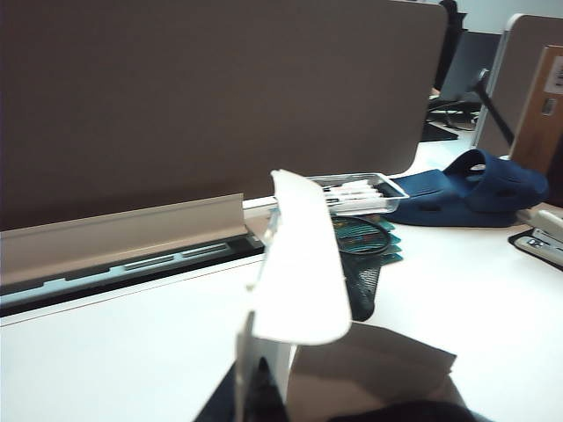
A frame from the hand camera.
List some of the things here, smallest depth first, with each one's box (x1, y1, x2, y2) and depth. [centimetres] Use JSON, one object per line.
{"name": "gray divider panel", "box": [1, 0, 445, 230], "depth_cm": 51.7}
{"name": "clear plastic tray", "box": [308, 173, 408, 215], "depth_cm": 61.6}
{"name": "blue rubber clog", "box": [385, 149, 549, 227], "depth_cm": 67.3}
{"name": "brown cardboard box", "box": [511, 46, 563, 174], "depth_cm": 74.2}
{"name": "gray divider panel", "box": [475, 15, 563, 156], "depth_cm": 87.6}
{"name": "black monitor", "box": [439, 32, 501, 103], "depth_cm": 117.7}

